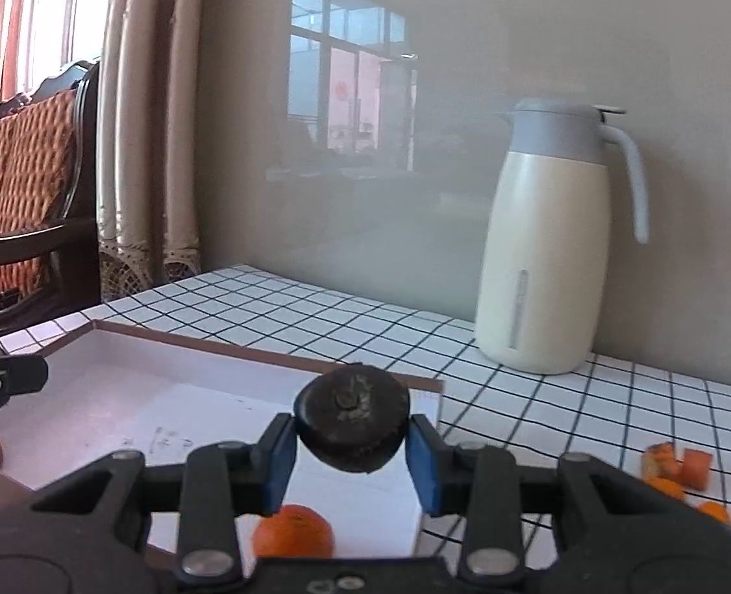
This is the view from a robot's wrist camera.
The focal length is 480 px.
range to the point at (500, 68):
532 mm
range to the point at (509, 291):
466 mm
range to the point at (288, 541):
214 mm
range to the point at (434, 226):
627 mm
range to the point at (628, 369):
489 mm
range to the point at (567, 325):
457 mm
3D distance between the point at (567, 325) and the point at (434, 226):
237 mm
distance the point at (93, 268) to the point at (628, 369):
920 mm
